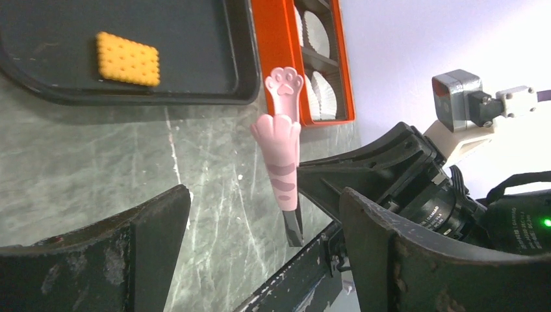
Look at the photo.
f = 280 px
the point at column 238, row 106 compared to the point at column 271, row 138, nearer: the point at column 271, row 138
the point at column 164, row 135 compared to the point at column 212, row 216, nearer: the point at column 164, row 135
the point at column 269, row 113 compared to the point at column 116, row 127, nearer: the point at column 116, row 127
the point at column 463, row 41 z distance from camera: 0.651 metres
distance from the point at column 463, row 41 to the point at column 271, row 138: 0.708 metres
